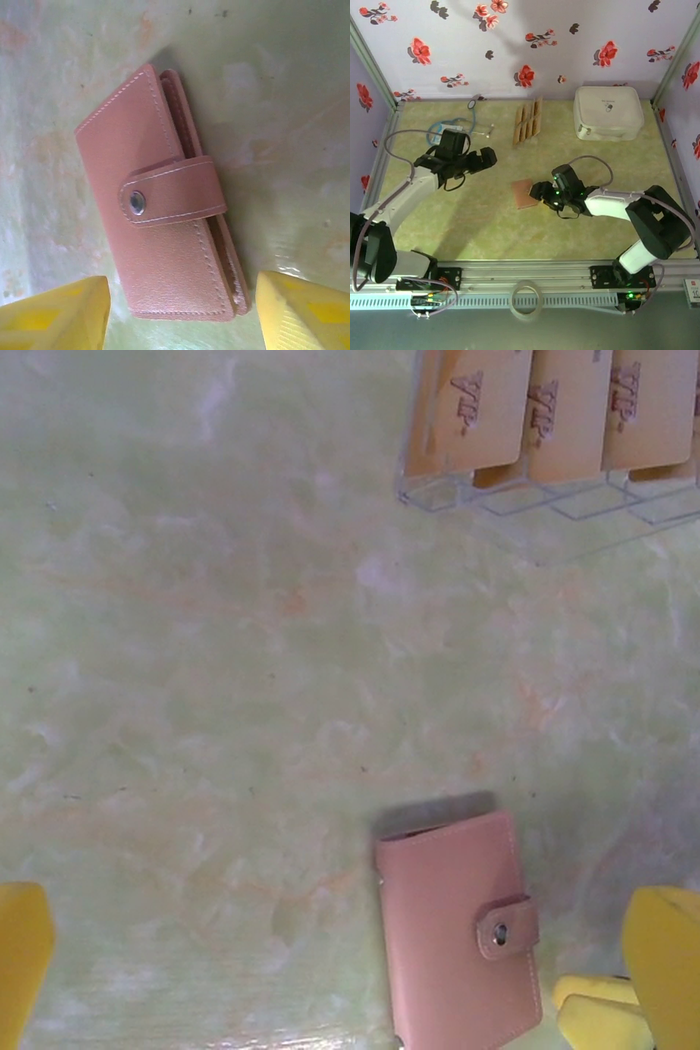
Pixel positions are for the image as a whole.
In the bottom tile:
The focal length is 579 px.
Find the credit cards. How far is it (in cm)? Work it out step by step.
Position in the image: (579, 412)
Endpoints: (527, 409), (605, 417)
Apparent span = sqrt((605 - 527)^2 + (417 - 409)^2) = 78 px
Physical span ≈ 3.3 cm
Distance = focal length * physical span / apparent span = 579 * 3.3 / 78 = 24.5 cm
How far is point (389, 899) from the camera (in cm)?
24.8
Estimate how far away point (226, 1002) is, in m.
0.225
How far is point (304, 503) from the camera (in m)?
0.253
